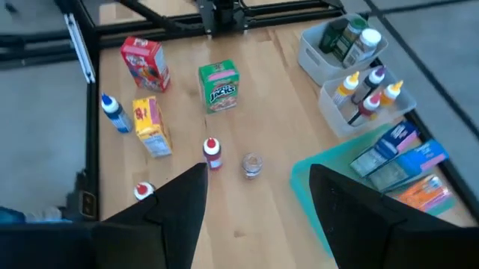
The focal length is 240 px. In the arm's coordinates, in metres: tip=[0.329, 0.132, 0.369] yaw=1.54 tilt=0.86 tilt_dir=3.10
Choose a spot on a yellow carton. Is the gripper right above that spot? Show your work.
Yellow carton: pixel (150, 128)
Where the gripper would land: (240, 242)
Error right in the image ≈ -0.155 m
Error up in the image ≈ 0.166 m
Image right, in the arm's axes = (cos(yaw), sin(yaw)) = (cos(1.54), sin(1.54)) = (0.031, 1.000)
Image up, in the arm's axes = (-sin(yaw), cos(yaw)) = (-1.000, 0.031)
Move = error right × image right + error up × image up = -0.155 × (0.031, 1.000) + 0.166 × (-1.000, 0.031) = (-0.171, -0.150) m
Goal = tip + move = (0.329, 0.132) + (-0.171, -0.150) = (0.158, -0.018) m
Distance to move = √((-0.171)² + (-0.150)²) = 0.227 m
Lined up (within 0.02 m)? 0.227 ≥ 0.02, so no
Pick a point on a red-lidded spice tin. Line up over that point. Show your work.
Red-lidded spice tin: pixel (212, 146)
Where the gripper would land: (240, 242)
Error right in the image ≈ -0.053 m
Error up in the image ≈ 0.146 m
Image right, in the arm's axes = (cos(yaw), sin(yaw)) = (cos(1.54), sin(1.54)) = (0.031, 1.000)
Image up, in the arm's axes = (-sin(yaw), cos(yaw)) = (-1.000, 0.031)
Move = error right × image right + error up × image up = -0.053 × (0.031, 1.000) + 0.146 × (-1.000, 0.031) = (-0.148, -0.048) m
Goal = tip + move = (0.329, 0.132) + (-0.148, -0.048) = (0.181, 0.084) m
Distance to move = √((-0.148)² + (-0.048)²) = 0.156 m
Lined up to begin with (within 0.02 m)? 0.156 ≥ 0.02, so no
